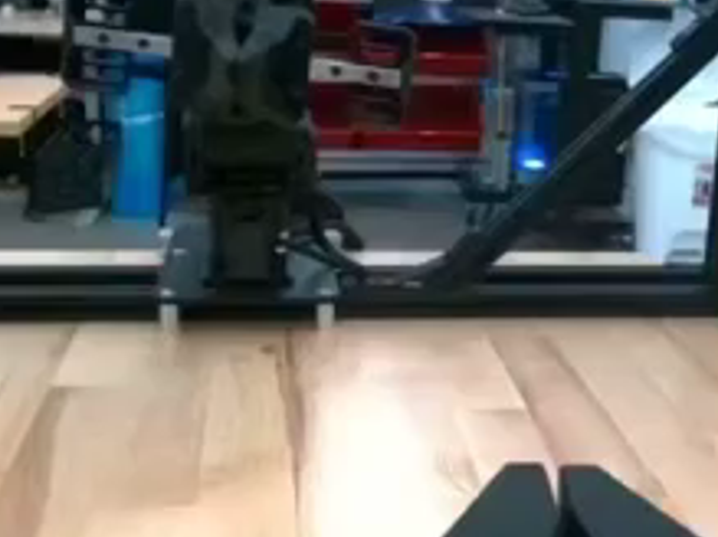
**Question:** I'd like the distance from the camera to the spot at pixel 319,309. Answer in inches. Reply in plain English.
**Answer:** Relative to the camera, the spot at pixel 319,309 sits at a depth of 29.8 in.

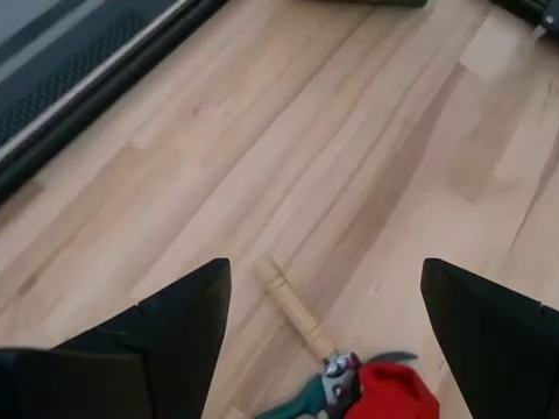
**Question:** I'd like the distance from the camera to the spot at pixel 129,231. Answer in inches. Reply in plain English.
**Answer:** Relative to the camera, the spot at pixel 129,231 sits at a depth of 12.8 in.

